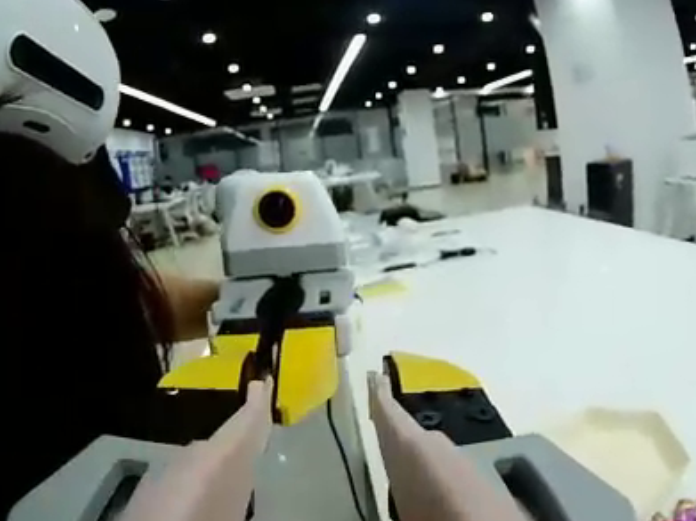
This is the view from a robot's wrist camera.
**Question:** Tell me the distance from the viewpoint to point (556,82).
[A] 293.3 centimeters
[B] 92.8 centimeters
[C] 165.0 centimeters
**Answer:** A

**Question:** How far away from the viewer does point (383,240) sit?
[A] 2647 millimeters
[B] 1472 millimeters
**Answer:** B

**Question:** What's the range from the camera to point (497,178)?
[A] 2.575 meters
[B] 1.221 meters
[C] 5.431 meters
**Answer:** C

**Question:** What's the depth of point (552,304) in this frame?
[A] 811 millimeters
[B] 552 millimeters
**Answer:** A

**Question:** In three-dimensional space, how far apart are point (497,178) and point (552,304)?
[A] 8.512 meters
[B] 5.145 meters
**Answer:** B

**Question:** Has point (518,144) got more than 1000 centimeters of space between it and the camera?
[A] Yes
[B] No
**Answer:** B

